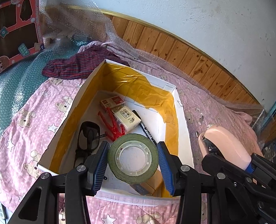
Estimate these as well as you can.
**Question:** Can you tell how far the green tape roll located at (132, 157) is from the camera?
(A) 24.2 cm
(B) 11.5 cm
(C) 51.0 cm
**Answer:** (B) 11.5 cm

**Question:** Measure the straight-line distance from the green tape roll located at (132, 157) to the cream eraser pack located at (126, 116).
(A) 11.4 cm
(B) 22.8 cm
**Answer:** (B) 22.8 cm

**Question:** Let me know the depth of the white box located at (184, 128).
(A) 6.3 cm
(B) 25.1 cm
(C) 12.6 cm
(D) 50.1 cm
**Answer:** (B) 25.1 cm

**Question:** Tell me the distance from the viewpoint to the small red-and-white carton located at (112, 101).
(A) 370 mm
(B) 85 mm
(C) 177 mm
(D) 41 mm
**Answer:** (A) 370 mm

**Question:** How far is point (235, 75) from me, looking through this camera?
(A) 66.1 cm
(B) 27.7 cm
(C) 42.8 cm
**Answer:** (A) 66.1 cm

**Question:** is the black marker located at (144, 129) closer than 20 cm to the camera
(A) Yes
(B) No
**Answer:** (B) No

